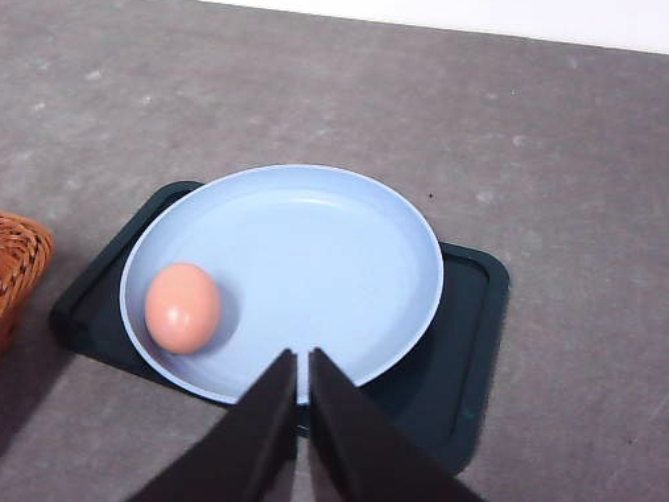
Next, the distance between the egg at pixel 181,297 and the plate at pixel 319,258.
0.10 m
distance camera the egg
0.34 m
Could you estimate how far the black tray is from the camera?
0.33 m
